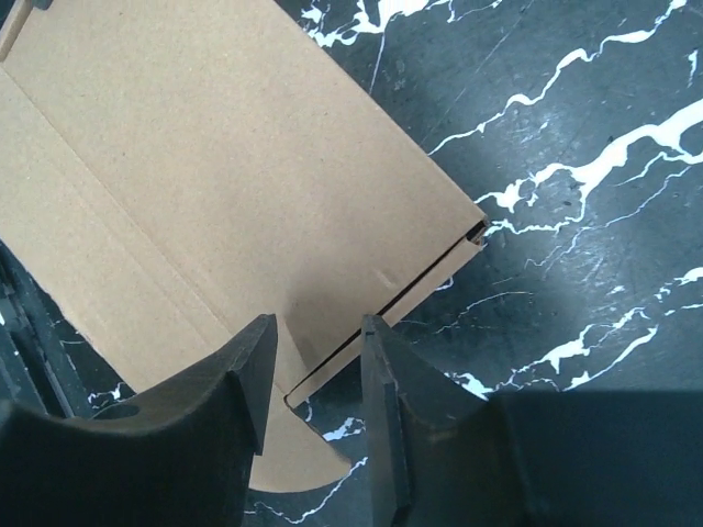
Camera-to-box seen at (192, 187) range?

16.7 cm

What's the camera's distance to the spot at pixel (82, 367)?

25.9 cm

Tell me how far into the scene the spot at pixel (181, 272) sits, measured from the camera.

17.2 cm

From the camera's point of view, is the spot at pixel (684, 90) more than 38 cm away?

Nope

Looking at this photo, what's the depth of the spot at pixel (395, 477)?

8.1 cm

